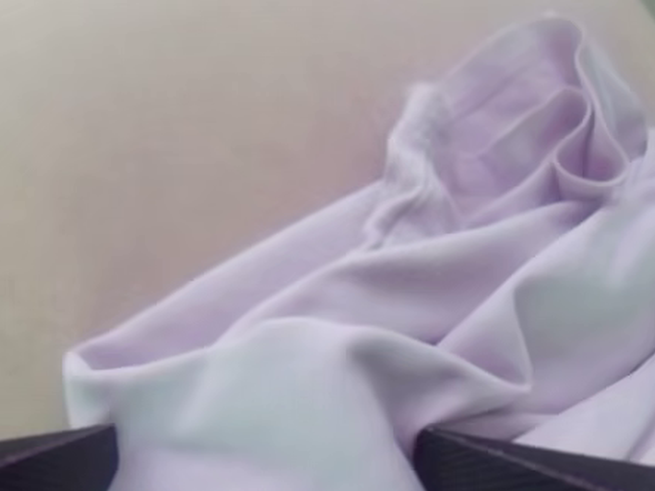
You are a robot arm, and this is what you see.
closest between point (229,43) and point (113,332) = point (113,332)
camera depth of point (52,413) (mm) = 116
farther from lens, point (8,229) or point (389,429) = point (8,229)
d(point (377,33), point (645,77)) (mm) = 282
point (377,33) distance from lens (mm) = 221
